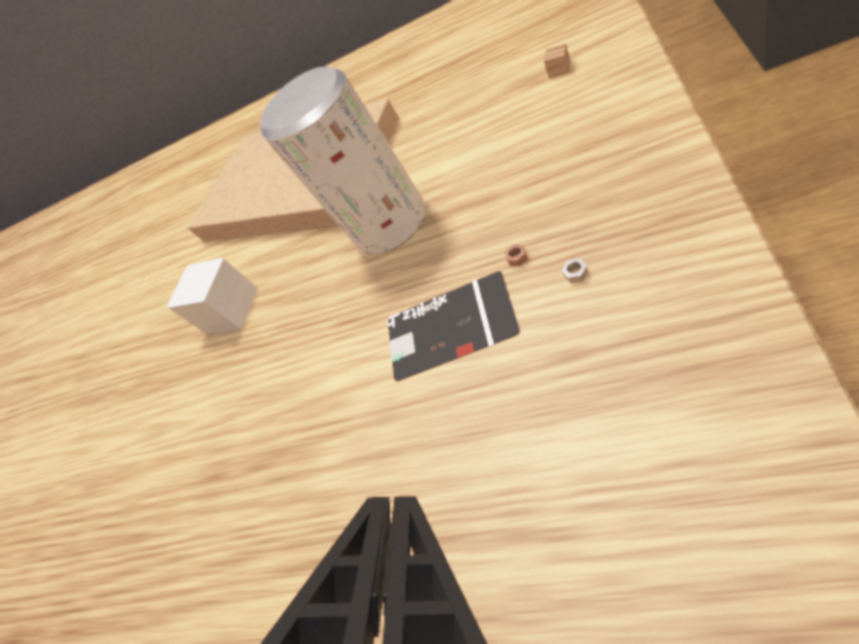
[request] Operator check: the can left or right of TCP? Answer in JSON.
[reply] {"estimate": "left"}
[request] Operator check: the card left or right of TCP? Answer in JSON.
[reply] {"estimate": "right"}
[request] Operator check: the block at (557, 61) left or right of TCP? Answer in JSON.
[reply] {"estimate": "right"}
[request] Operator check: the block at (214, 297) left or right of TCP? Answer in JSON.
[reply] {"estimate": "left"}
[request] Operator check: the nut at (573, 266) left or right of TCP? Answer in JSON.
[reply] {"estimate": "right"}
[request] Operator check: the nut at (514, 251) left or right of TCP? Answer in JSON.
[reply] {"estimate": "right"}
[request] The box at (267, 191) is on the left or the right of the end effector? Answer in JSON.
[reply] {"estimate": "left"}
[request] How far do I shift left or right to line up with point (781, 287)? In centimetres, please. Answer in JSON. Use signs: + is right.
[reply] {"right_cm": 18.5}
